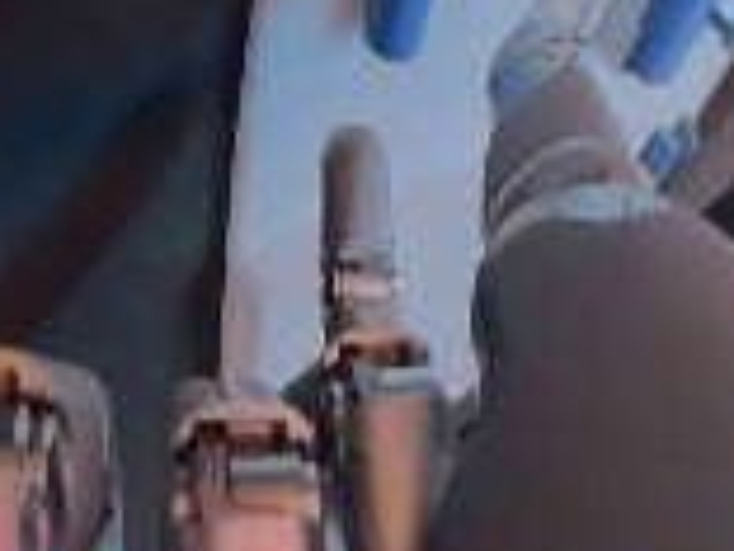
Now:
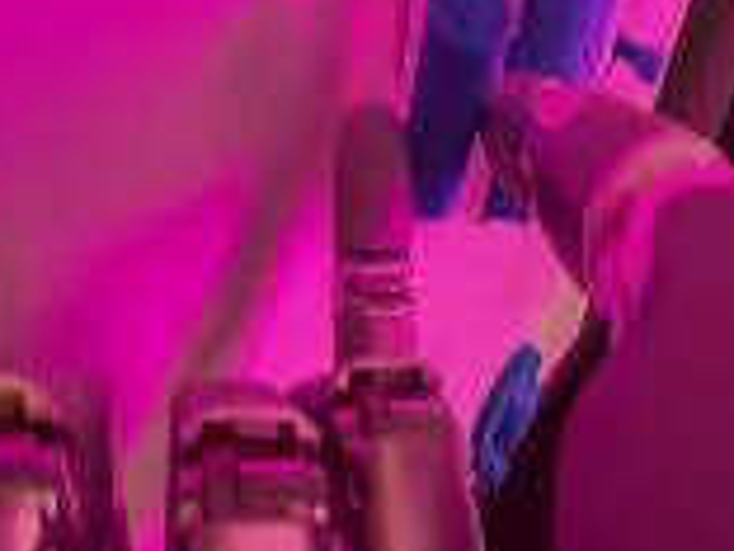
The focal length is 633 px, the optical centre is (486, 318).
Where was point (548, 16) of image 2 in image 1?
out of view
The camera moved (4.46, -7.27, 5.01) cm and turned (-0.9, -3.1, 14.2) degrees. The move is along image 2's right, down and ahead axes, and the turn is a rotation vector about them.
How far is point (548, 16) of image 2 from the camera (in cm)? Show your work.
In image 1: out of view, so can't triangulate
Depth by eye ~ 14.1 cm
